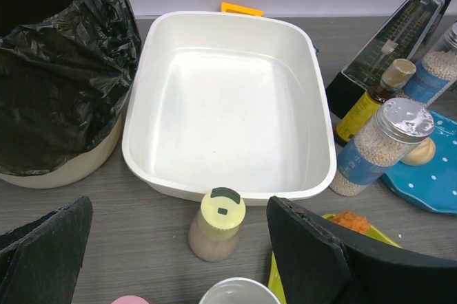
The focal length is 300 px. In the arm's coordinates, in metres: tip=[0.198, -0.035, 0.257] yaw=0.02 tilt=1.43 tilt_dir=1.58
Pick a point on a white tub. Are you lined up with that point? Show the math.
White tub: at (229, 126)
Spot straight below the gripper: (176, 289)
Offset right in the image ≈ 0.082 m
Offset up in the image ≈ 0.252 m
Image right, in the arm's axes = (cos(yaw), sin(yaw)) = (cos(0.02), sin(0.02)) = (1.000, 0.020)
Image up, in the arm's axes = (-sin(yaw), cos(yaw)) = (-0.020, 1.000)
Move = offset right * image right + offset up * image up = 0.082 * (1.000, 0.020) + 0.252 * (-0.020, 1.000) = (0.077, 0.254) m
New position = tip + move = (0.198, -0.035) + (0.077, 0.254) = (0.275, 0.219) m
Distance to move = sqrt(0.077^2 + 0.254^2) = 0.265 m
Lined up (within 0.02 m)? 0.265 >= 0.02, so no
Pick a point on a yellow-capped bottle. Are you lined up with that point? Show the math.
Yellow-capped bottle: at (395, 77)
Spot straight below the gripper: (176, 289)
Offset right in the image ≈ 0.269 m
Offset up in the image ≈ 0.227 m
Image right, in the arm's axes = (cos(yaw), sin(yaw)) = (cos(0.02), sin(0.02)) = (1.000, 0.020)
Image up, in the arm's axes = (-sin(yaw), cos(yaw)) = (-0.020, 1.000)
Move = offset right * image right + offset up * image up = 0.269 * (1.000, 0.020) + 0.227 * (-0.020, 1.000) = (0.264, 0.232) m
New position = tip + move = (0.198, -0.035) + (0.264, 0.232) = (0.462, 0.197) m
Distance to move = sqrt(0.264^2 + 0.232^2) = 0.351 m
Lined up (within 0.02 m)? 0.351 >= 0.02, so no
